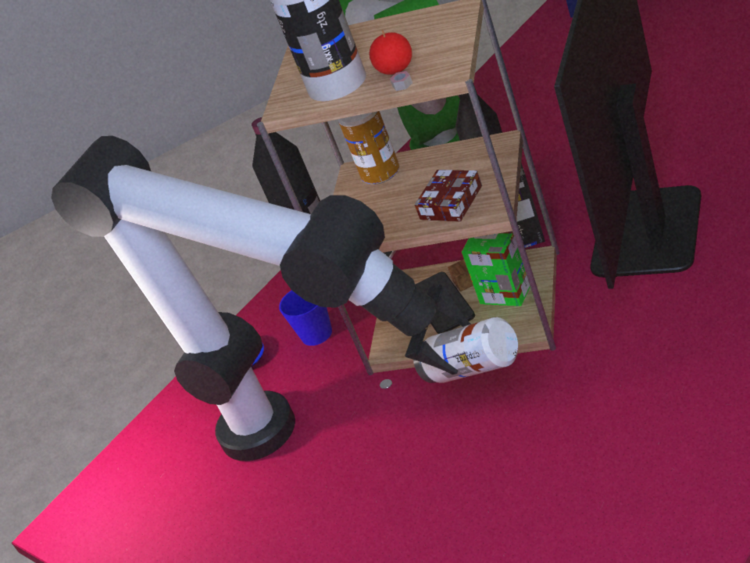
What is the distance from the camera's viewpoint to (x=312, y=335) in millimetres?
2179

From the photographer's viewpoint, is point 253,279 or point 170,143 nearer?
point 253,279

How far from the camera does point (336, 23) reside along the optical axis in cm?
172.4

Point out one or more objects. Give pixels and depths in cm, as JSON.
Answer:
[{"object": "box", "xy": [496, 269], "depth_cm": 204.0}, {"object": "cube", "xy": [460, 275], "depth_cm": 213.5}]

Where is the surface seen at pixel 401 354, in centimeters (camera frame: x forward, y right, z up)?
(208.1, 4.3, -12.0)

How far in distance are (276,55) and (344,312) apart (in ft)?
9.080

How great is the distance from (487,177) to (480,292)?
228mm

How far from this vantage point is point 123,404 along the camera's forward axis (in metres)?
3.586

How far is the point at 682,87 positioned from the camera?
2440 mm

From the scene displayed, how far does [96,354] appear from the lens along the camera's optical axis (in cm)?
380.9

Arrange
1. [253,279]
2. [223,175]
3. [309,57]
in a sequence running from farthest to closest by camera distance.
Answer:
[223,175], [253,279], [309,57]

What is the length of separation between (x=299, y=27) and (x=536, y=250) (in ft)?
2.181

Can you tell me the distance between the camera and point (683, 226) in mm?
2113

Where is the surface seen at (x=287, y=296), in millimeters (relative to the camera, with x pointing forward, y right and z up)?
(2196, -152, -26)

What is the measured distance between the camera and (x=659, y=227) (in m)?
2.097

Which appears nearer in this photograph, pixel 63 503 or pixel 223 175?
pixel 63 503

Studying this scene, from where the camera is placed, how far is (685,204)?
215.5 cm

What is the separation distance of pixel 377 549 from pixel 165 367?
1.949 m
